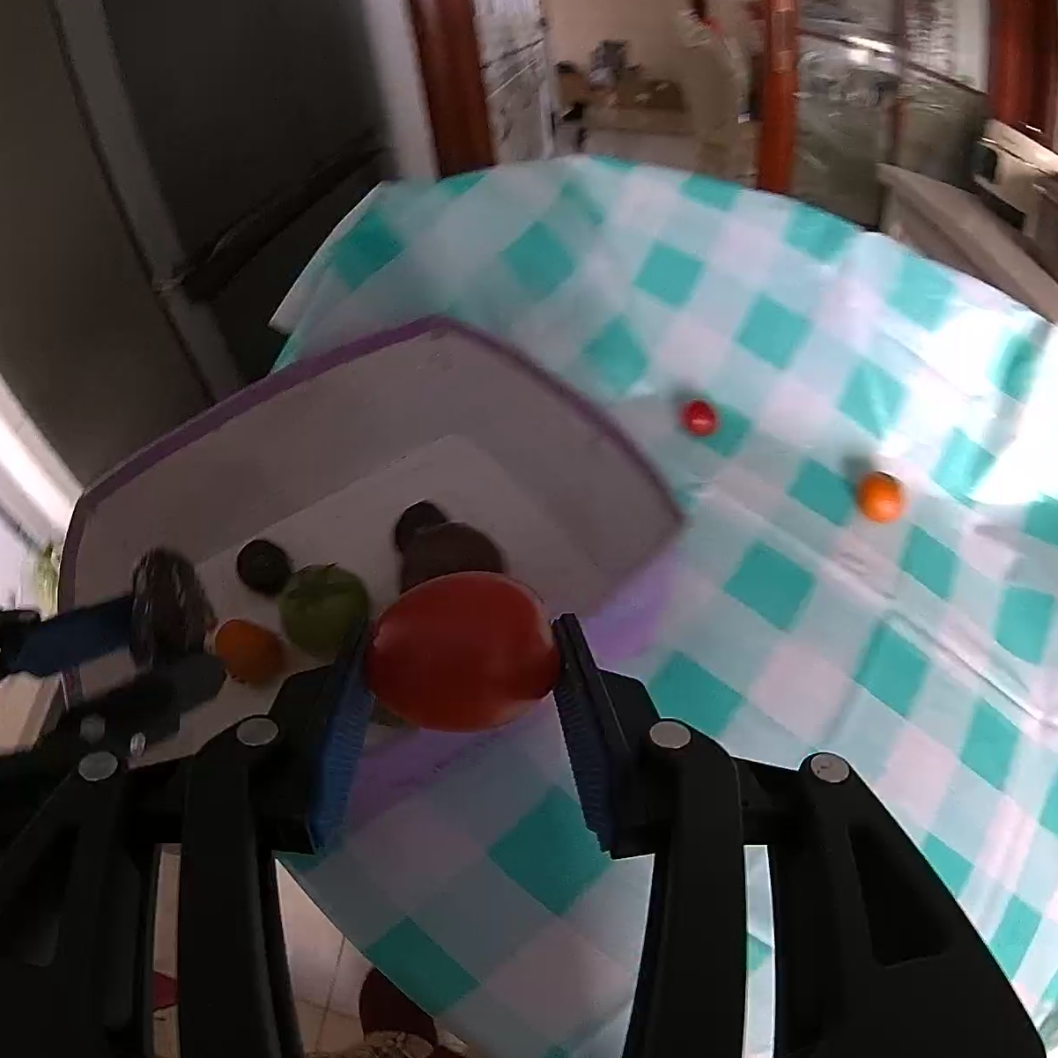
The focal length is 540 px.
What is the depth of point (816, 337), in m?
0.392
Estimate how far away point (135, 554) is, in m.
0.356
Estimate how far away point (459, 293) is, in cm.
40.3
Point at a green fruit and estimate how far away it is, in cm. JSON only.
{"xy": [325, 605], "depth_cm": 29.8}
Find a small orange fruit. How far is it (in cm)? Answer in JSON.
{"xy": [881, 494], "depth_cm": 32.8}
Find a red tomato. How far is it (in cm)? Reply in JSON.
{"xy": [462, 647], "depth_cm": 9.8}
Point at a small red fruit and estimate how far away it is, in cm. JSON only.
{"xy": [697, 415], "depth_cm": 42.3}
